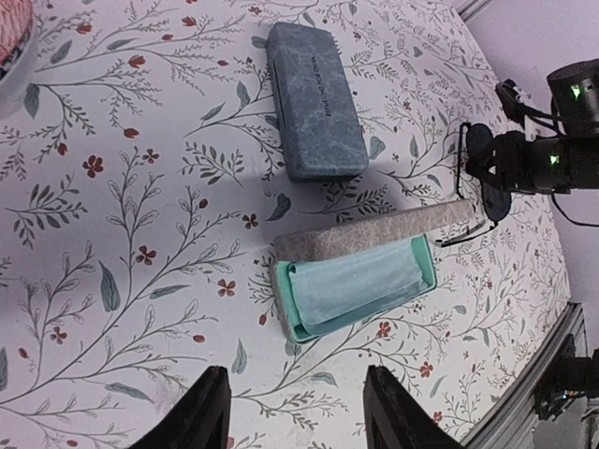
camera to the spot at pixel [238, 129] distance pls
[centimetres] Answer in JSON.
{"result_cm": 25.9}
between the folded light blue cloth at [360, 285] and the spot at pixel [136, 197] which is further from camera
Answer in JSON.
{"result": "folded light blue cloth at [360, 285]"}
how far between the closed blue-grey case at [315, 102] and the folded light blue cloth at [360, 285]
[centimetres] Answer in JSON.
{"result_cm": 15.9}
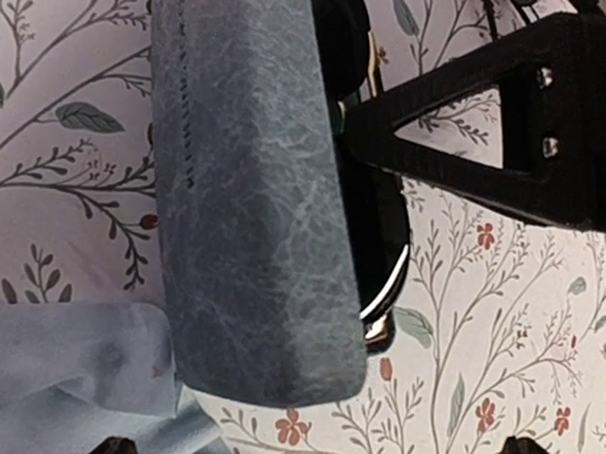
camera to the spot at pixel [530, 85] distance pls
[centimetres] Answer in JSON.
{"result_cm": 14.4}
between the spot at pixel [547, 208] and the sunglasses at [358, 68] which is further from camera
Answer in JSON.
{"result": "sunglasses at [358, 68]"}
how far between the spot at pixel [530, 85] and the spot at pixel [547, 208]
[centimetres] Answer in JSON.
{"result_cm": 4.4}
